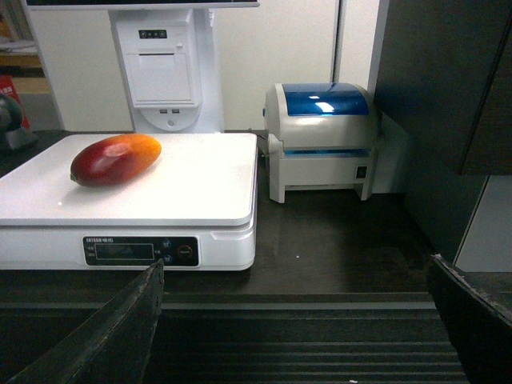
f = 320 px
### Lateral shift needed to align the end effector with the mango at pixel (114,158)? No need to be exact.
193 mm to the left

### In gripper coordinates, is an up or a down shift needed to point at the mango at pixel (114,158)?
down

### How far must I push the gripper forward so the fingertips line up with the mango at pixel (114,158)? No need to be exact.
~282 mm

